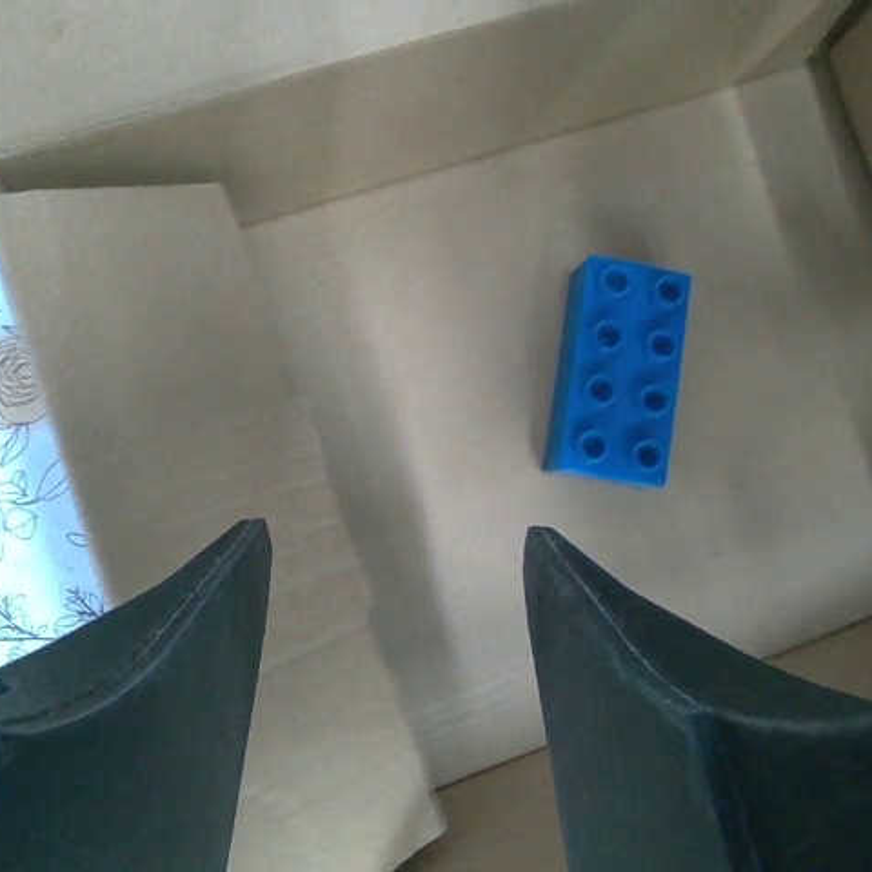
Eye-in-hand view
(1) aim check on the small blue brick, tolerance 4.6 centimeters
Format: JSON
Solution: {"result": false}
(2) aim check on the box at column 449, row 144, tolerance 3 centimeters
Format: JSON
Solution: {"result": true}
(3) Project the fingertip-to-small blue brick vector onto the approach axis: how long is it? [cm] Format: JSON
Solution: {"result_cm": 9.3}
